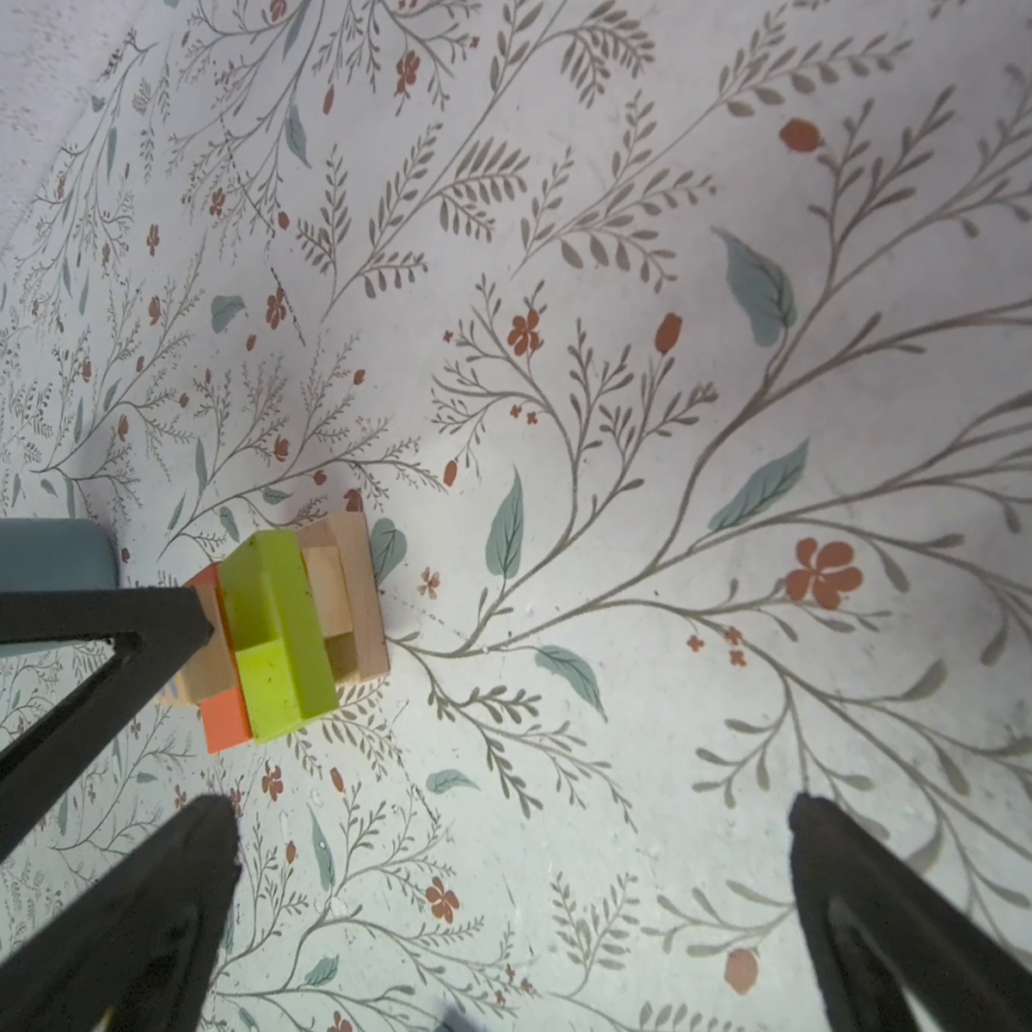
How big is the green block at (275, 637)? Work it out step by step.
True size ≈ 6.0 cm
Edges: (251, 537), (298, 727)
Size in the image = √((298 − 251)² + (727 − 537)²) = 196 px
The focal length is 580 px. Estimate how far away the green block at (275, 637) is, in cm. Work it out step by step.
Distance = focal length × true size ÷ size in the image = 580 × 6.0 ÷ 196 = 17.8 cm
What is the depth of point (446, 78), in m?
0.20
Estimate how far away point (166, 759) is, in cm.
32.3
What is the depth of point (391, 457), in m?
0.22
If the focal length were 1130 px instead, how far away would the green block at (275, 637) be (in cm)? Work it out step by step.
Distance = focal length × true size ÷ size in the image = 1130 × 6.0 ÷ 196 = 34.6 cm
